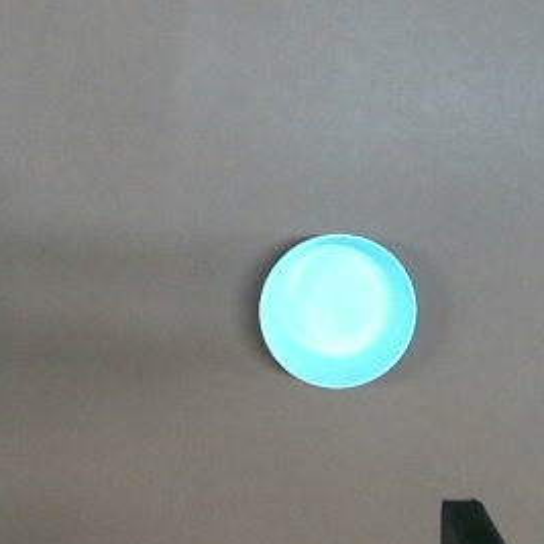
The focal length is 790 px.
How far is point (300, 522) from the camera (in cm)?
66.0
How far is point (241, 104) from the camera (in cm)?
62.7
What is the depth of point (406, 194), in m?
0.631
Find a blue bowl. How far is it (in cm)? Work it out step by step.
Position in the image: (337, 310)
Opposite edges: (257, 311), (416, 311)
Span in pixels = 416 - 257 = 159 px
Actual span ≈ 12.3 cm
Distance from the camera = focal length × actual span / span in pixels = 790 × 12.3 / 159 = 61.1 cm
